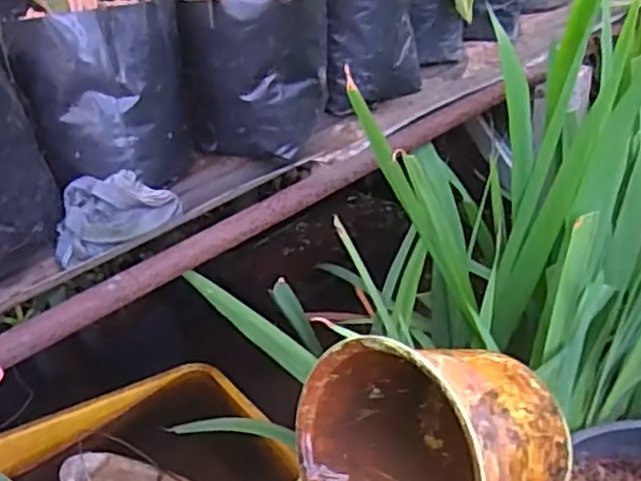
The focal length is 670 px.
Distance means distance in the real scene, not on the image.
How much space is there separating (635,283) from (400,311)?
27.3 cm

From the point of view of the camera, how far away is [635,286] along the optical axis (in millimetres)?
792

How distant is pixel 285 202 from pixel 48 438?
1.752ft

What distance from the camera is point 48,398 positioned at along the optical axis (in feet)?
4.24

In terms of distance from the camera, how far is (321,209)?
1.75m

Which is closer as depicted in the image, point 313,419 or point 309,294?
point 313,419

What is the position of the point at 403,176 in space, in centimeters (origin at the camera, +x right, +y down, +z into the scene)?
(7.3, -5.7, 60.2)

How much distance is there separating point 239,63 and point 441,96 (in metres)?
0.31

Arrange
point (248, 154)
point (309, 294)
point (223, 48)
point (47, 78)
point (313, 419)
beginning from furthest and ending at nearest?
point (309, 294) > point (248, 154) > point (223, 48) > point (47, 78) > point (313, 419)

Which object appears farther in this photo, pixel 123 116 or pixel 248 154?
pixel 248 154

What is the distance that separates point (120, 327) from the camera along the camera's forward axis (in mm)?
1297

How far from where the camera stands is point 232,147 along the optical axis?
67.9 cm

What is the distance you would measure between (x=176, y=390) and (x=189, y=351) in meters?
0.34

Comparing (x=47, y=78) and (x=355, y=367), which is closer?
(x=355, y=367)

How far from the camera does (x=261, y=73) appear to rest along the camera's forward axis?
639 millimetres

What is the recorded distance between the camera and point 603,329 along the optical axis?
2.524ft

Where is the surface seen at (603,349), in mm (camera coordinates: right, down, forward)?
(323, 125, 804)

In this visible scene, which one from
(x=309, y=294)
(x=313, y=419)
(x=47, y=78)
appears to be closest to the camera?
(x=313, y=419)

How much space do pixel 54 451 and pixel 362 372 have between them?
0.61 m

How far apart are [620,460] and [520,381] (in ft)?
1.62

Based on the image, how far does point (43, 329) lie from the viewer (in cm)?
51.4

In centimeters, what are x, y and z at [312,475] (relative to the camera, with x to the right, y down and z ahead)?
(-0.6, 15.4, 44.2)

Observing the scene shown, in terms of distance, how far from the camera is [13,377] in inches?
48.94
